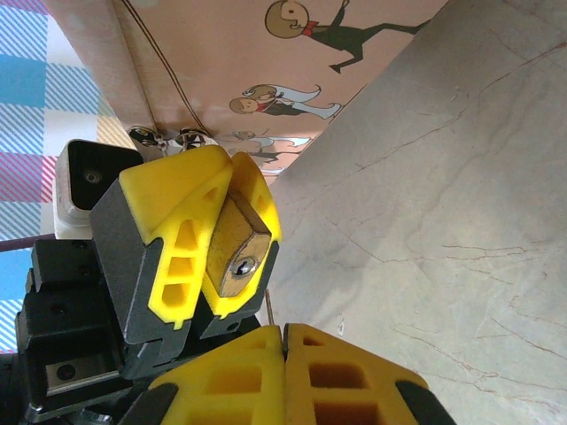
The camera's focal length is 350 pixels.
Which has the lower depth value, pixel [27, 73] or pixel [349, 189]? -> Pixel [349, 189].
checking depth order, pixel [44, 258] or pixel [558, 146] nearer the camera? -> Pixel [558, 146].
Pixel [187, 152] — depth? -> 0.124 m.
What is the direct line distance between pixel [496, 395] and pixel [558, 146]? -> 0.084 m.
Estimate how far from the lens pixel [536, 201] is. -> 0.108 m.
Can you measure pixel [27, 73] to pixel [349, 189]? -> 0.703 m.
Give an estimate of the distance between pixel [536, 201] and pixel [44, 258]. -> 0.180 m.
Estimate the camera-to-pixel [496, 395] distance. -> 0.118 m.
